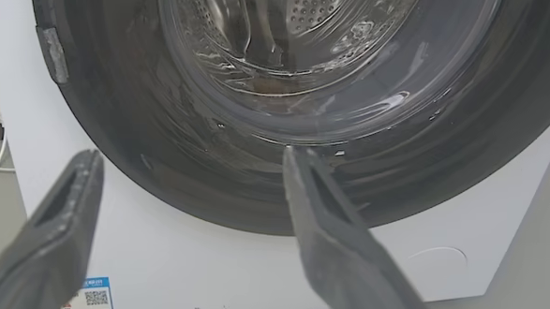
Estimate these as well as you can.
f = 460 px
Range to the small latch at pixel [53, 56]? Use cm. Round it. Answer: 36
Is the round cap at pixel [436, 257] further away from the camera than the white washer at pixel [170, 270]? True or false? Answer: true
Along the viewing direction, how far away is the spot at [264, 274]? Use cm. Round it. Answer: 62
